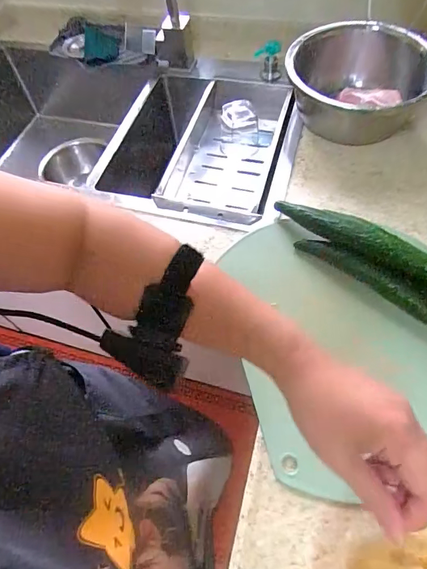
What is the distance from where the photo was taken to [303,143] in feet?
2.107

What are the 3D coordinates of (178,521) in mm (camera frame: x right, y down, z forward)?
(-33, 218, 385)

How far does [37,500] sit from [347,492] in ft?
1.055

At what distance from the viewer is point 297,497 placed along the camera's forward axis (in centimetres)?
41.2

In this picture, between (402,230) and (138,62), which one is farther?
(138,62)

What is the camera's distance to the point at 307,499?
0.411 metres

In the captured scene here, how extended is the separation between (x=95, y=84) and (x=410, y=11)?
645 mm

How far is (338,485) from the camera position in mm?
408

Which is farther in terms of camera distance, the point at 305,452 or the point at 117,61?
the point at 117,61

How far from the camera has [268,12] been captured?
0.754 m

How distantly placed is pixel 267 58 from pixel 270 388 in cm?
58.0

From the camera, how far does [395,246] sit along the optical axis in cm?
46.6

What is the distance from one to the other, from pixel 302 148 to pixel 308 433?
48.6cm

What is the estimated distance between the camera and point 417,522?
260 millimetres

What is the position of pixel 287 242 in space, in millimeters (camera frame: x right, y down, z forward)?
(101, -58, 544)

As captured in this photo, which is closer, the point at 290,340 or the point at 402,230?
the point at 290,340

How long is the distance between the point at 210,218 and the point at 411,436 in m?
0.397

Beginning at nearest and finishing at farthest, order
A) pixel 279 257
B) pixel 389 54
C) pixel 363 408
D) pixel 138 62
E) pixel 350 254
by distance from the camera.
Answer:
1. pixel 363 408
2. pixel 350 254
3. pixel 279 257
4. pixel 389 54
5. pixel 138 62

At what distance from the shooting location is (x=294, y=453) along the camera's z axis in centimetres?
42.8

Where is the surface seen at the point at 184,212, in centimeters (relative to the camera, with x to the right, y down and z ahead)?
(-4.3, -10.9, 58.5)

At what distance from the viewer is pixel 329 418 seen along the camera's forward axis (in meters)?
0.277

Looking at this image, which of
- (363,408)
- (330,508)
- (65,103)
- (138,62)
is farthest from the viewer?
(65,103)

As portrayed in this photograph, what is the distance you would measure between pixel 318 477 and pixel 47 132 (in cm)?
107.3
